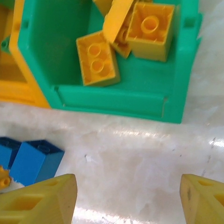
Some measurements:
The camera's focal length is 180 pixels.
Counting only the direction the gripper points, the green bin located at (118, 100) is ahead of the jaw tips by 0.071 m.
